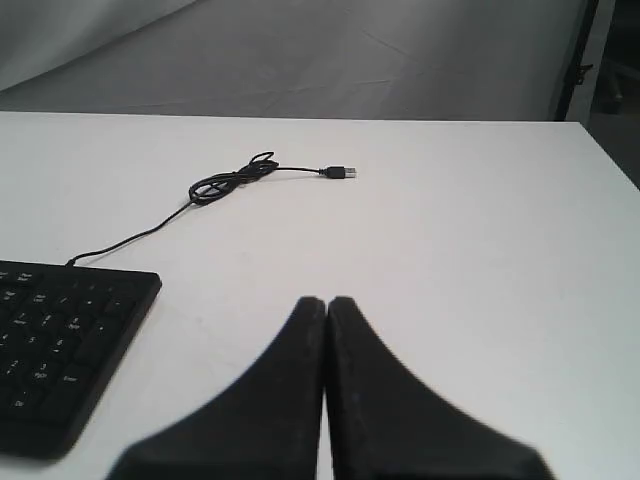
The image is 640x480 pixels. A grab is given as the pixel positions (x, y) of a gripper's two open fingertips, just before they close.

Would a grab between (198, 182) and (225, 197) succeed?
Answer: Yes

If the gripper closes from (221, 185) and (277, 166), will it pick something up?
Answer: No

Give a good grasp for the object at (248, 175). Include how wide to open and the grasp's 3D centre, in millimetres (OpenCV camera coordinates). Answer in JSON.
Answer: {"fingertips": [[231, 165], [270, 186]], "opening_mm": 70, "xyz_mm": [-76, -49, 541]}

